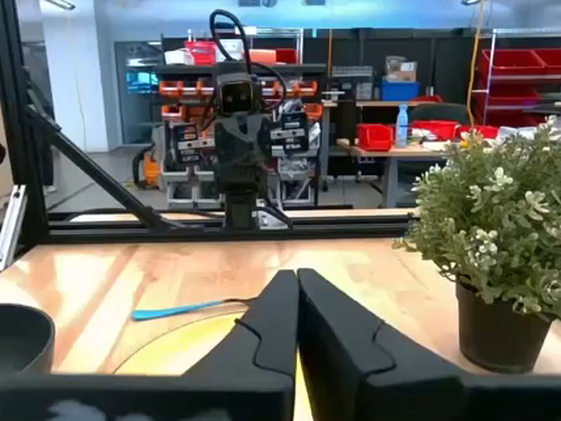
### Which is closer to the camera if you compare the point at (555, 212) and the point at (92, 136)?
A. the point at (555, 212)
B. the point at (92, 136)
A

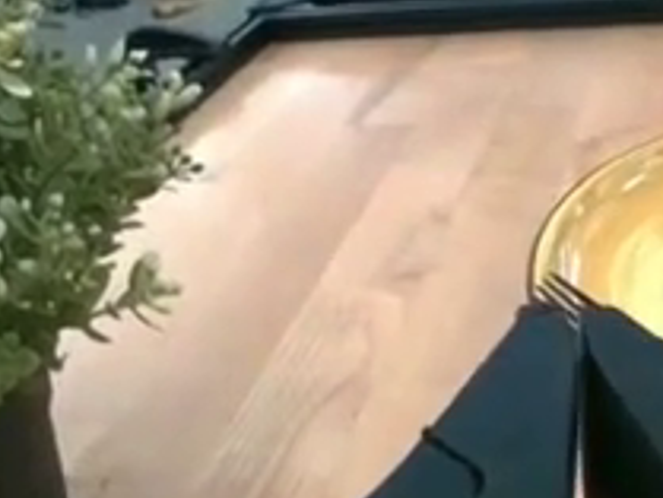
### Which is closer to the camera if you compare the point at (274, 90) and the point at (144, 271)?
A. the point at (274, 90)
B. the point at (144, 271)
B

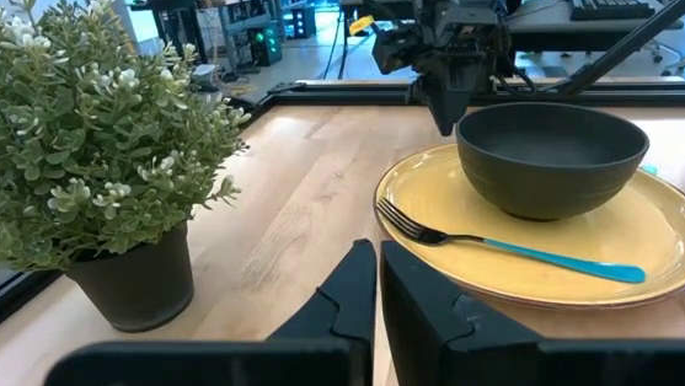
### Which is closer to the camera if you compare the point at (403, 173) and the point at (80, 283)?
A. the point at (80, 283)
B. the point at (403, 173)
A

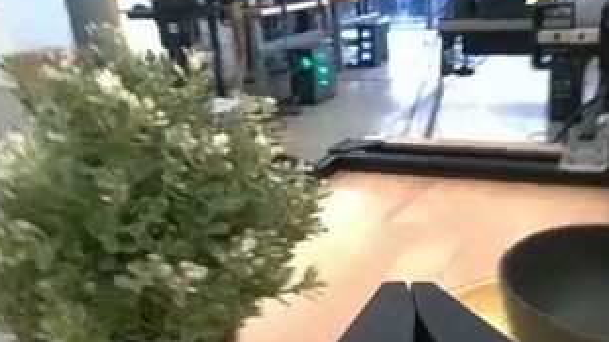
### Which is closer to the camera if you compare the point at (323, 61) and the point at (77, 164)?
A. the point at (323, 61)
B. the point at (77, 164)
B

